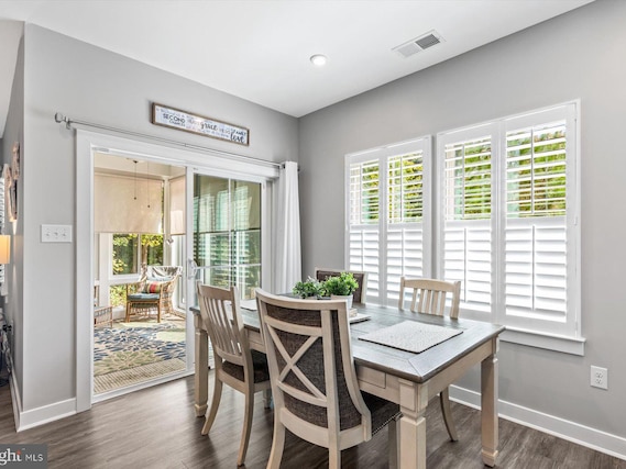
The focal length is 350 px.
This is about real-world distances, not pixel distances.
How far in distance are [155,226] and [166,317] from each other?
1407 millimetres

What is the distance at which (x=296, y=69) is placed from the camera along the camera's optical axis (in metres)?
3.05

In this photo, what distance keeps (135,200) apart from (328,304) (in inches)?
185

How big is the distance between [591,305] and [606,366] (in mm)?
361

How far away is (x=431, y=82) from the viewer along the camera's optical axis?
2.93 meters

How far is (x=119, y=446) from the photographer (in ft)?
7.09

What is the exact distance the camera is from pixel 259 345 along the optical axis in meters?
2.00

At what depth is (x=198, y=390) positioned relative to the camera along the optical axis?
247 centimetres

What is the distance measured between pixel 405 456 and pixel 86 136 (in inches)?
115

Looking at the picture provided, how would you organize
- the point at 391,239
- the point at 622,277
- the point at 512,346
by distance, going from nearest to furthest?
1. the point at 622,277
2. the point at 512,346
3. the point at 391,239

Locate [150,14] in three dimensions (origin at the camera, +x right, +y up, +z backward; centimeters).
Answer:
(-108, 146, -234)

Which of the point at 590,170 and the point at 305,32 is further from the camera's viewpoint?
the point at 305,32

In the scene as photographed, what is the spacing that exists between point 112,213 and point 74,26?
2.99 metres

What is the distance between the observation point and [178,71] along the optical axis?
3.12 meters

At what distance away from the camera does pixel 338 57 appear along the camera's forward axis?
2.83 m

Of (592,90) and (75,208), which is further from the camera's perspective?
(75,208)

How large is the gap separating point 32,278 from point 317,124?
2940mm

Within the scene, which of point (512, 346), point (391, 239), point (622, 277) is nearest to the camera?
point (622, 277)

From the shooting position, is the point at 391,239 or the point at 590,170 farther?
the point at 391,239

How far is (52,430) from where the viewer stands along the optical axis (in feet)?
7.75

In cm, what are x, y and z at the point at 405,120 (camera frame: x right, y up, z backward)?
(84, 103, -311)

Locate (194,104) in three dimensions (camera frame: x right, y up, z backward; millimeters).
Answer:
(-1111, 1218, -3297)

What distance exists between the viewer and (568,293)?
2.18 m
